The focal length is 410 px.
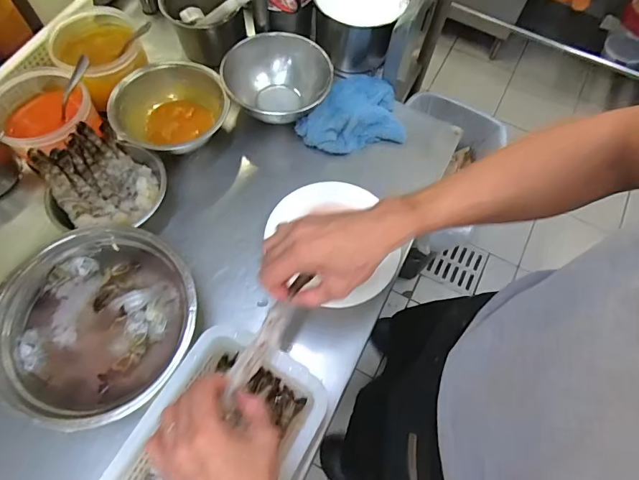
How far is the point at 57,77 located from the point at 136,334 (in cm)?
39.1

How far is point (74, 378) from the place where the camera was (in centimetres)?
48.4

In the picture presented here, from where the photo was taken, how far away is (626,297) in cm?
28.0

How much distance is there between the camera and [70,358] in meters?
0.496

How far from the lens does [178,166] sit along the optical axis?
65.0 cm

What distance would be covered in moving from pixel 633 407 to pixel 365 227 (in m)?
0.230

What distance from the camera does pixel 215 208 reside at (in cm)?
64.1

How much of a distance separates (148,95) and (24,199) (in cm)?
25.6

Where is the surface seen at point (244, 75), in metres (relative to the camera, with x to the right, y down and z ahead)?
(-0.124, -0.272, 0.681)

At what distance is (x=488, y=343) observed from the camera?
0.381 metres

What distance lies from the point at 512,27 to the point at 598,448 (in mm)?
1839

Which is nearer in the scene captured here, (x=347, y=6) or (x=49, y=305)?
(x=49, y=305)

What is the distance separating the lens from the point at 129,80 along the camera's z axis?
62.2cm

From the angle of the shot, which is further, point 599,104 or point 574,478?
point 599,104

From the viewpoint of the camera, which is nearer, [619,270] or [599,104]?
[619,270]

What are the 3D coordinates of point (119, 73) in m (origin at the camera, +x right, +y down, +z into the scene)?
(-0.310, -0.257, 0.637)

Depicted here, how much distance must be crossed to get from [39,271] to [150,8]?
557 millimetres

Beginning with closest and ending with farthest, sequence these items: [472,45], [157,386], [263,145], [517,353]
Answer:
[517,353] → [157,386] → [263,145] → [472,45]

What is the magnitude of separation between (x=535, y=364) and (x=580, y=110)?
2.077m

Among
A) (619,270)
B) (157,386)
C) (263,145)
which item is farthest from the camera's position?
(263,145)

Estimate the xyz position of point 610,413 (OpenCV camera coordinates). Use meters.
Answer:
(0.173, 0.103, 0.244)

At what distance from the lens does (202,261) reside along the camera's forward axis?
1.919 feet

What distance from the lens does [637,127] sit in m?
0.342
